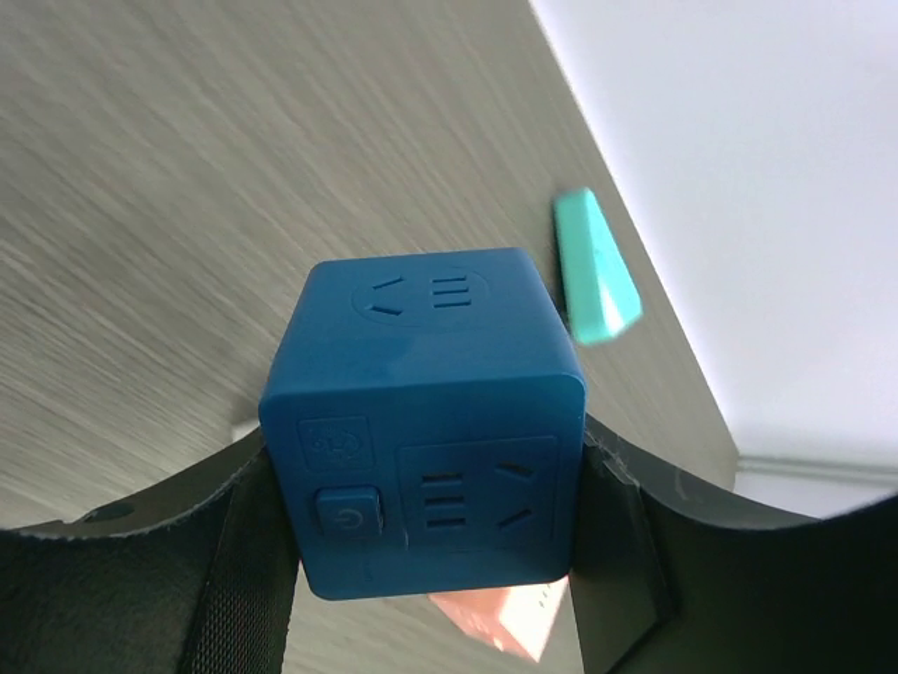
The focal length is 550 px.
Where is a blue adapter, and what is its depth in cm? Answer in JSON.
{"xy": [423, 407], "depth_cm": 9.4}
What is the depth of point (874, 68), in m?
0.428
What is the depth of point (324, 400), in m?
0.093
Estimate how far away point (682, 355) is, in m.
0.743
